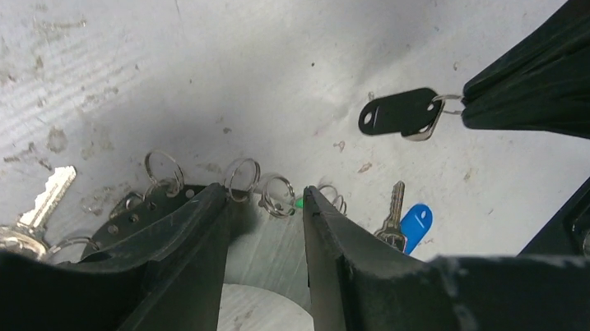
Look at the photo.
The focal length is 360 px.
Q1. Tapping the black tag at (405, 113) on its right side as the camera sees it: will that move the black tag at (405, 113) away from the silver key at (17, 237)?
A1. no

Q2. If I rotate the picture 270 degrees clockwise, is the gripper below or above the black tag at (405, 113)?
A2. below

